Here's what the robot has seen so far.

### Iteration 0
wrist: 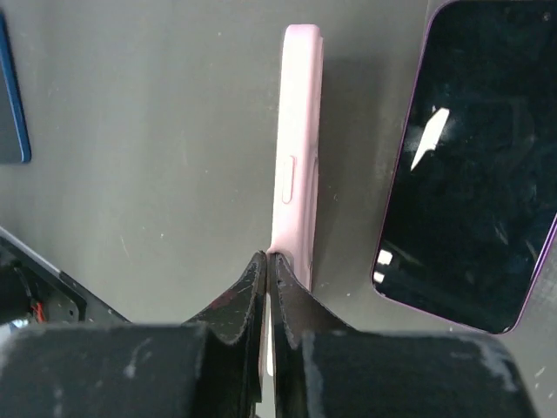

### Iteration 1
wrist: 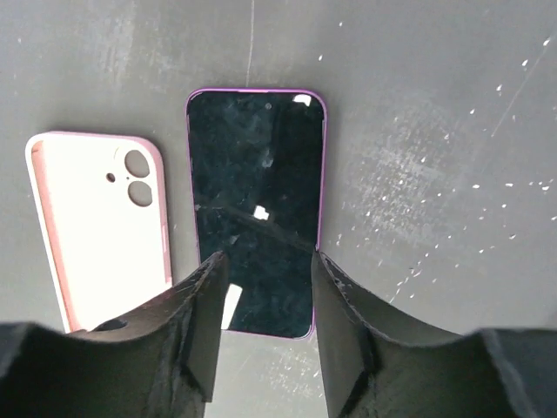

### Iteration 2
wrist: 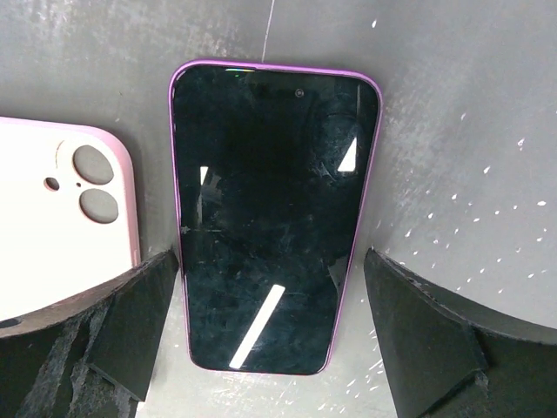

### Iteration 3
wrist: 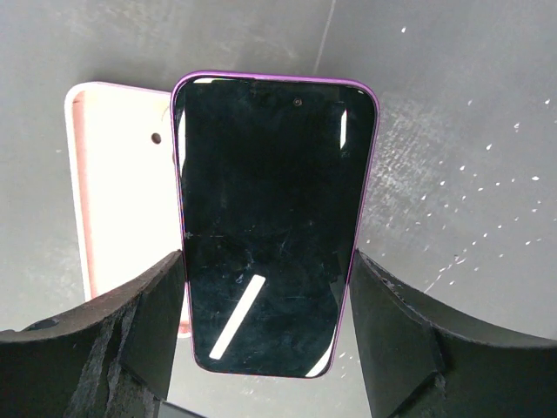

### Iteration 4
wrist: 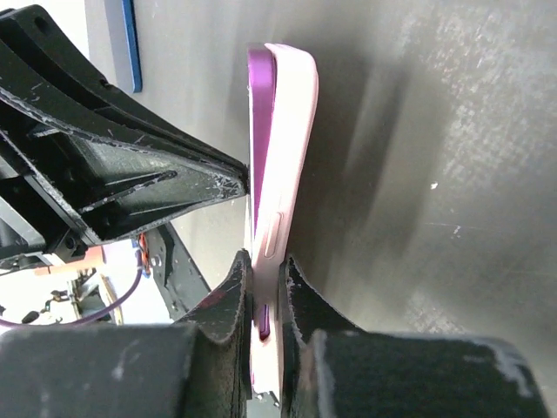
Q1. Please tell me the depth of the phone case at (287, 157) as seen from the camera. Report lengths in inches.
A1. about 4.1 in

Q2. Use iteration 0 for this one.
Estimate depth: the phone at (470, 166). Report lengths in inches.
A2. about 6.0 in

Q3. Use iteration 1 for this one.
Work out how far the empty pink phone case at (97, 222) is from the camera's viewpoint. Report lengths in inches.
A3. about 8.2 in

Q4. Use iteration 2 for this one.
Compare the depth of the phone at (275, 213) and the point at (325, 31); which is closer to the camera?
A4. the point at (325, 31)

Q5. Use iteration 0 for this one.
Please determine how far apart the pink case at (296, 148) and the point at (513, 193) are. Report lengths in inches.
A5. about 3.9 in

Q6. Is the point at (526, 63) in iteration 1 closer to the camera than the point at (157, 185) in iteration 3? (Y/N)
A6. Y

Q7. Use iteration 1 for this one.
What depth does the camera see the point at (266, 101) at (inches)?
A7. about 6.4 in

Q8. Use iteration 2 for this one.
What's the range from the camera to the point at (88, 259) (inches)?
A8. about 5.9 in

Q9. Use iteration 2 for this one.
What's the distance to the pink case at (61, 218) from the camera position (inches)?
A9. about 5.5 in

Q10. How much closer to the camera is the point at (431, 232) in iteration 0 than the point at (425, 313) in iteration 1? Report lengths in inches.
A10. 1.5 in

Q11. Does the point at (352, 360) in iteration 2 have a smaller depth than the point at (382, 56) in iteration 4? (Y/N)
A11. N

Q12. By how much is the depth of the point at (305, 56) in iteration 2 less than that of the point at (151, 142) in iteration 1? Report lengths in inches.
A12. 2.8 in

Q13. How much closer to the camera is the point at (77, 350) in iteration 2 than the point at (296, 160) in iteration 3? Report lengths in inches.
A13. 1.8 in

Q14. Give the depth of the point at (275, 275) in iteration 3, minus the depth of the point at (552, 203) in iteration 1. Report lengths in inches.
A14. -1.2 in

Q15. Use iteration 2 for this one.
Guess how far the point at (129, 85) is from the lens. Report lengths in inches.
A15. about 4.6 in

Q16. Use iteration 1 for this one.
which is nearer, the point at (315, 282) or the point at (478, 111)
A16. the point at (315, 282)

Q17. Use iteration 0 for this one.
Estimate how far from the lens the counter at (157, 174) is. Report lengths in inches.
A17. about 10.2 in

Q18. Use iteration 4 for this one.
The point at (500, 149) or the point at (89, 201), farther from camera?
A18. the point at (89, 201)

